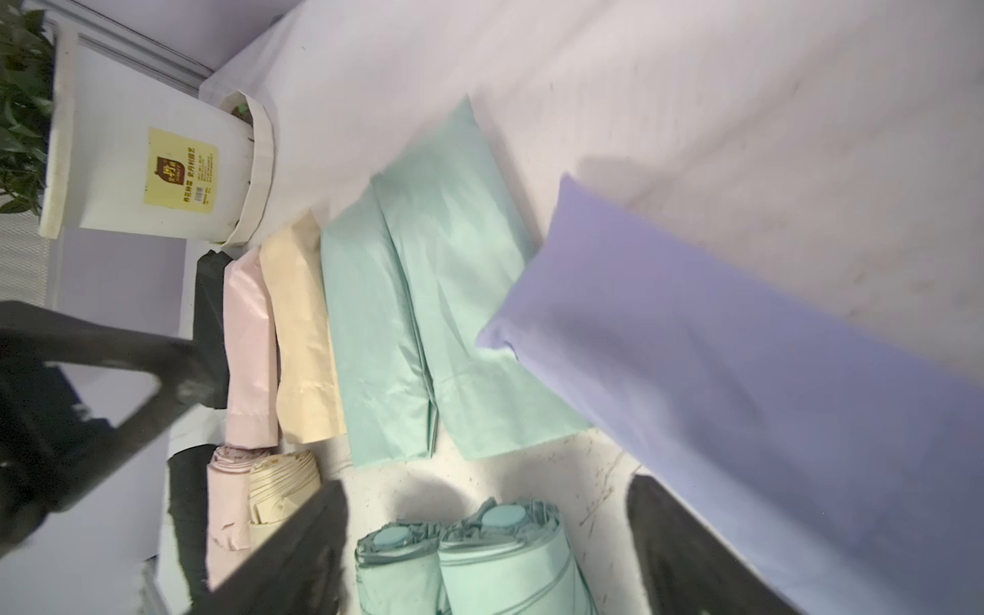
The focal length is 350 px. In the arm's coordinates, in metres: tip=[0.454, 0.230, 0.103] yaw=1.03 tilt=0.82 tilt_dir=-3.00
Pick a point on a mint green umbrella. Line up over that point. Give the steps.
Mint green umbrella: at (510, 569)
Going straight down, the gripper lands at: (587, 438)
Offset right in the picture ~ -0.018 m
Offset up in the picture ~ -0.040 m
Picture right, in the arm's axes = (cos(yaw), sin(yaw)) = (cos(1.03), sin(1.03)) = (0.515, 0.857)
Picture up, in the arm's axes = (-sin(yaw), cos(yaw)) = (-0.857, 0.515)
Move = offset right * picture right + offset up * picture up = -0.018 * (0.515, 0.857) + (-0.040) * (-0.857, 0.515) = (0.025, -0.036) m
Target = tip + move = (0.454, 0.230) + (0.025, -0.036) = (0.479, 0.194) m
Length of the move = sqrt(0.025**2 + (-0.036)**2) = 0.044 m
Lined up already (within 0.02 m)? 0.044 >= 0.02, so no
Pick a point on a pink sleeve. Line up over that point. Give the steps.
Pink sleeve: at (247, 312)
Going straight down, the gripper lands at: (587, 438)
Offset right in the picture ~ -0.317 m
Offset up in the picture ~ 0.071 m
Picture right, in the arm's axes = (cos(yaw), sin(yaw)) = (cos(1.03), sin(1.03)) = (0.515, 0.857)
Picture up, in the arm's axes = (-sin(yaw), cos(yaw)) = (-0.857, 0.515)
Move = offset right * picture right + offset up * picture up = -0.317 * (0.515, 0.857) + 0.071 * (-0.857, 0.515) = (-0.224, -0.235) m
Target = tip + move = (0.454, 0.230) + (-0.224, -0.235) = (0.230, -0.005) m
Length of the move = sqrt((-0.224)**2 + (-0.235)**2) = 0.325 m
Lined up already (within 0.02 m)? 0.325 >= 0.02, so no
